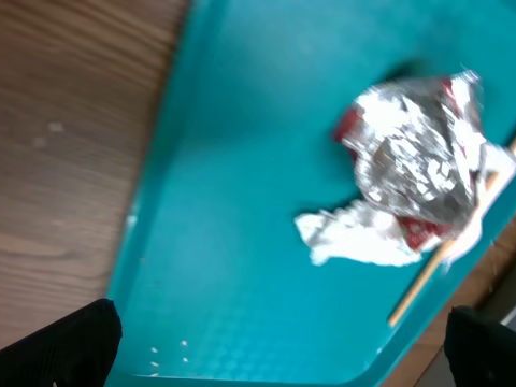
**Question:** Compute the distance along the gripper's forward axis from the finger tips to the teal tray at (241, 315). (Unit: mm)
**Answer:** ~157 mm

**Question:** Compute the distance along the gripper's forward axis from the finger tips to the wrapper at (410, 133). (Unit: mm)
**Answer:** ~144 mm

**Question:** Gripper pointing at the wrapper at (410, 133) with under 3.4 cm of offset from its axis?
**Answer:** no

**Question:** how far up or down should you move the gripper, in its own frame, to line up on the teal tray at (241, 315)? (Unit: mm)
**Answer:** down by 157 mm

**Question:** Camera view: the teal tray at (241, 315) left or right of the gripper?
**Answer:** left

